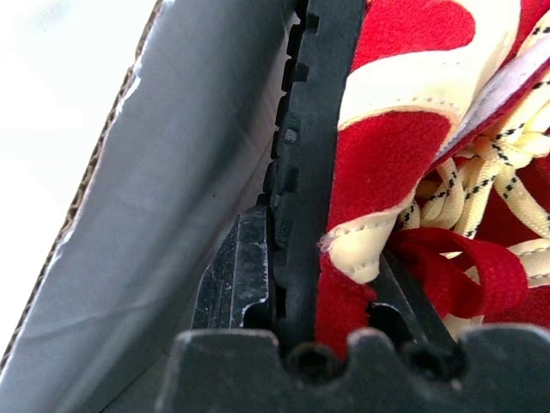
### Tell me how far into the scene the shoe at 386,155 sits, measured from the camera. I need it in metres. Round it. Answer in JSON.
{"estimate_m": 0.06}

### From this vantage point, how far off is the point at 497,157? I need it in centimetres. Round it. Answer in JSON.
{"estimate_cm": 8}

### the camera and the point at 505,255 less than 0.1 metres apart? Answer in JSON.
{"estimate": true}

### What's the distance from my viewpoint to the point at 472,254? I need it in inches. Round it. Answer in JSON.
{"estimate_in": 3}

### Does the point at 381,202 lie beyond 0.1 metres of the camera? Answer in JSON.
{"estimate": false}

